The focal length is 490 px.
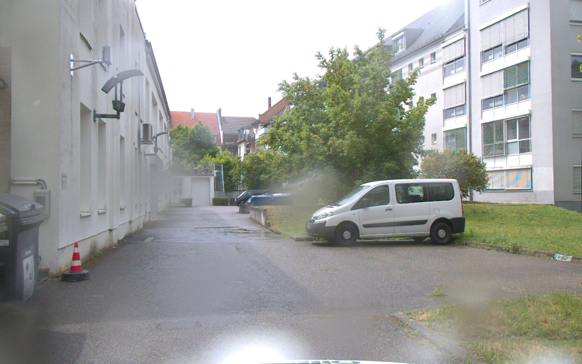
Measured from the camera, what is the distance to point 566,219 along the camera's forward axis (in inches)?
833

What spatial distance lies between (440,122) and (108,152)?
2955 centimetres

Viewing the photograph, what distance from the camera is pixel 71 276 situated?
27.4 ft

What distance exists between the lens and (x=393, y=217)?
14.6 metres

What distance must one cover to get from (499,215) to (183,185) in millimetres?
49140

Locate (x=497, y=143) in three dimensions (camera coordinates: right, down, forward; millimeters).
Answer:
(13190, -2190, 31945)

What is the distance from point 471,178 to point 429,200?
51.2 ft

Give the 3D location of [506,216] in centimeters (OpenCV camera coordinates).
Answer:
(831, 141, 1930)

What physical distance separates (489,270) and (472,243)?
222 inches

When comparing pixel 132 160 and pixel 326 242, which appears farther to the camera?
pixel 132 160

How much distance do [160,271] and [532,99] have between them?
2678 centimetres

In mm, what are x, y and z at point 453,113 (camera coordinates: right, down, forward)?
(11820, -4689, 36557)

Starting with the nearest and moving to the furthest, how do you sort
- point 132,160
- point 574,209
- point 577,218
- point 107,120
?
1. point 107,120
2. point 132,160
3. point 577,218
4. point 574,209

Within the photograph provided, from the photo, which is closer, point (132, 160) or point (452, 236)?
point (452, 236)

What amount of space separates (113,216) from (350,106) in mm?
12528

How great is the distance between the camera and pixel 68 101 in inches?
364

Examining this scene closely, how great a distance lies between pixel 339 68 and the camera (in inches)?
1028

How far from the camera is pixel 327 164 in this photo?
22847mm

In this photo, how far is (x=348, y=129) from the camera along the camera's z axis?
70.4 feet

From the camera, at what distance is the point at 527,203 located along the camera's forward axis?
25.6m

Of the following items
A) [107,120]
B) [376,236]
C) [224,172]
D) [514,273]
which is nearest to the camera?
[514,273]

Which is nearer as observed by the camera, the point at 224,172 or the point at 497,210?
the point at 497,210

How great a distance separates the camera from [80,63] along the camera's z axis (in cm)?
1021
